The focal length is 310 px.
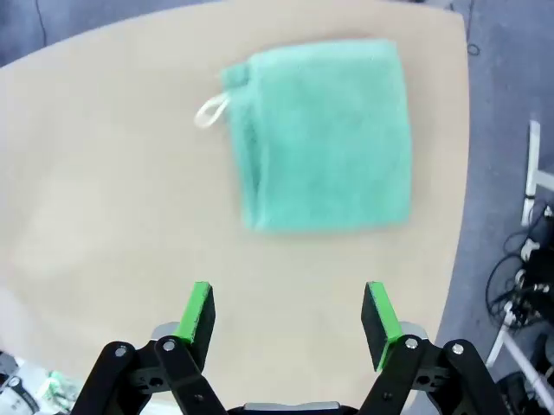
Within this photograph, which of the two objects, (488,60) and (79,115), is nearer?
(79,115)

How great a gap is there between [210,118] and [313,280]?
218 mm

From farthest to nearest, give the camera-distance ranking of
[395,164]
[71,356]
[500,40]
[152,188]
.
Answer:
[500,40] > [71,356] > [152,188] > [395,164]

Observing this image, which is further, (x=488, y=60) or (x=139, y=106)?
(x=488, y=60)

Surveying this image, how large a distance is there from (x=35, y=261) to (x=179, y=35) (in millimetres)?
410

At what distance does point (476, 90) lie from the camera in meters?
1.06

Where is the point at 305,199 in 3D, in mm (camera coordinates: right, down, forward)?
(26, -14, 293)

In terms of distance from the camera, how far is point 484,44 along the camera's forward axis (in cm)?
99.3

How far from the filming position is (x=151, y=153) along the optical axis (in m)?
0.33

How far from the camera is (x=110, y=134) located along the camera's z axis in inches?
12.97

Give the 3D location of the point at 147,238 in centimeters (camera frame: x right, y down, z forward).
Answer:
(-16.2, 2.9, 36.6)

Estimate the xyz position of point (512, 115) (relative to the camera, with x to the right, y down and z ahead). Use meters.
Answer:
(1.043, -0.441, 1.068)

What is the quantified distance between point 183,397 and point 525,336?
2.15m

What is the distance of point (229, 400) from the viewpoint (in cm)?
44.7

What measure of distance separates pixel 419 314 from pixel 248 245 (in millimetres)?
241

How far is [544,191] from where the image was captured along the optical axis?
1135 millimetres

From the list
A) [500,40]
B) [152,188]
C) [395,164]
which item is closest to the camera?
[395,164]

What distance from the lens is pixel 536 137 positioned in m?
1.05

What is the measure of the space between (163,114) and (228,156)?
0.292ft

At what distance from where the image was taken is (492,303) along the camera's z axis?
4.361 feet

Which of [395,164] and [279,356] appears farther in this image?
[279,356]

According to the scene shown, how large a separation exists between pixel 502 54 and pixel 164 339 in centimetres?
155.0

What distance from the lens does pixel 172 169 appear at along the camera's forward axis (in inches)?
13.30
